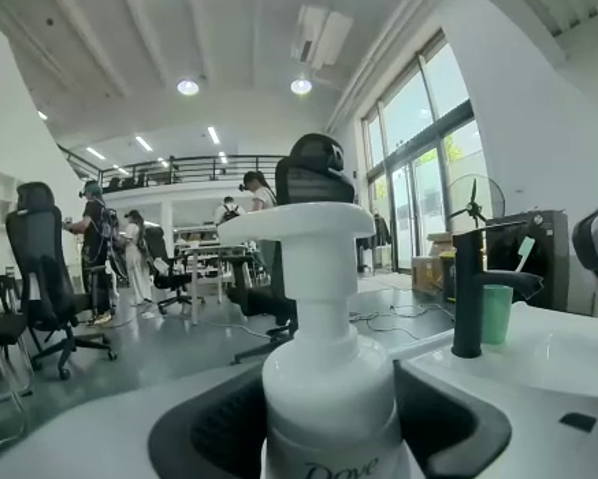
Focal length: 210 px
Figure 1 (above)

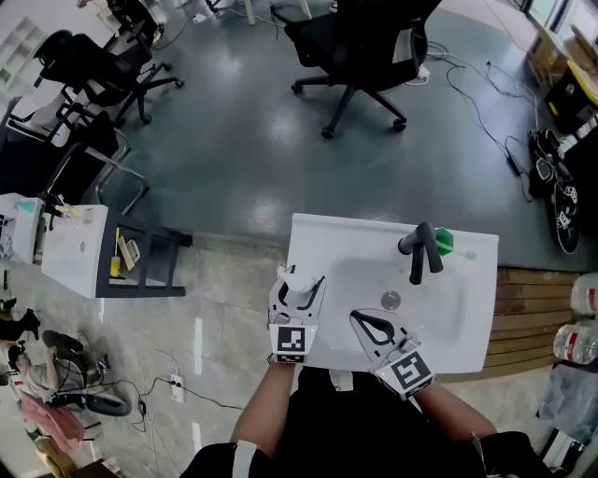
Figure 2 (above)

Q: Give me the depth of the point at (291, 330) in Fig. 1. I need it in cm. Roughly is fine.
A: approximately 112 centimetres
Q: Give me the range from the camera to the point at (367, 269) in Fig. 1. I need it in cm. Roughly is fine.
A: approximately 556 centimetres
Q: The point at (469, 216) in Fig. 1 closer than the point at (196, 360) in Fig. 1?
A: no
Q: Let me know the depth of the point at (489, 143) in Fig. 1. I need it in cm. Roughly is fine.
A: approximately 195 centimetres
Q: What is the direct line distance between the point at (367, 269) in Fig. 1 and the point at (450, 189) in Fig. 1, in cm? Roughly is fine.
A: approximately 318 centimetres
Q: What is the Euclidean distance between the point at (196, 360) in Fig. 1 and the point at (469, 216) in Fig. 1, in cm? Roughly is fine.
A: approximately 320 centimetres
